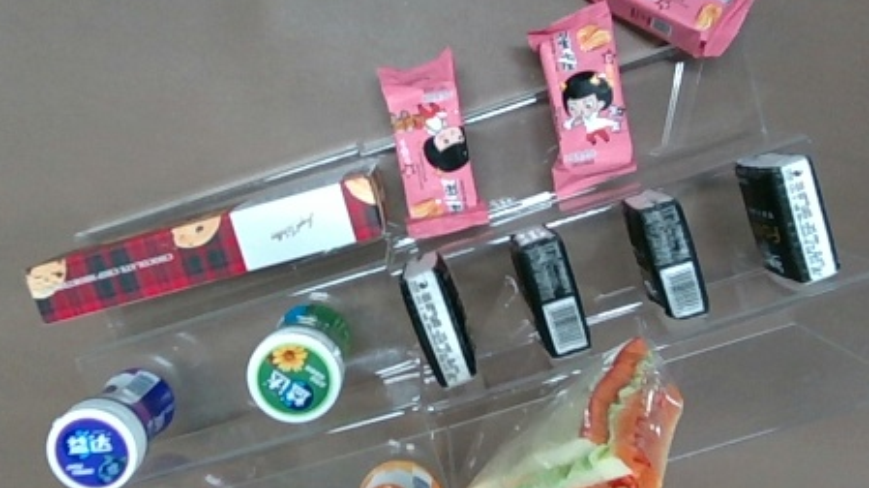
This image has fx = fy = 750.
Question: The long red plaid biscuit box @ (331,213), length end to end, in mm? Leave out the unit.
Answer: 240

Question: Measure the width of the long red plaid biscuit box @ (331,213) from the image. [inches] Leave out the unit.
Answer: 1.6

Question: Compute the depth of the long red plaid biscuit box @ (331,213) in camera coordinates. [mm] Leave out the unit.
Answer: 474

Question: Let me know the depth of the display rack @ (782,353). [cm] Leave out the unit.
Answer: 59.2

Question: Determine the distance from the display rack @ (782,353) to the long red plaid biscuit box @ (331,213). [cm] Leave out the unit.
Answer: 38.3

